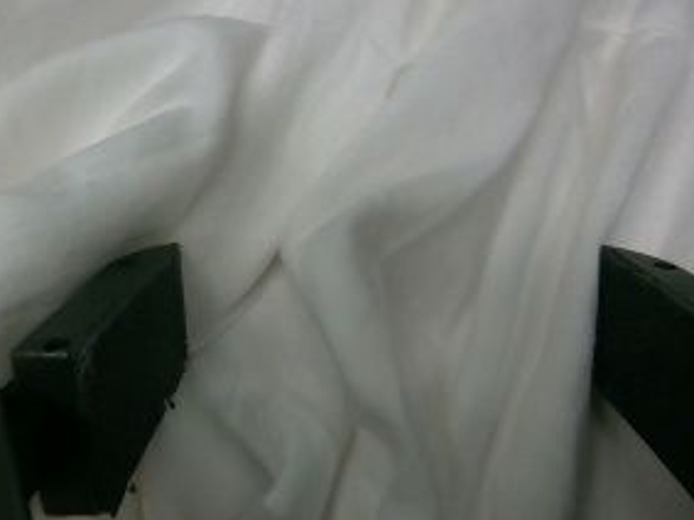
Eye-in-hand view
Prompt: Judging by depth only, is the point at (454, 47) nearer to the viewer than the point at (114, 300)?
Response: Nope.

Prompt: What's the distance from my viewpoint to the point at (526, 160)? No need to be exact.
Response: 119 mm.

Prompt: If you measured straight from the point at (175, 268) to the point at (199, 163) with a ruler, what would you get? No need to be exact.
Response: 25 mm.

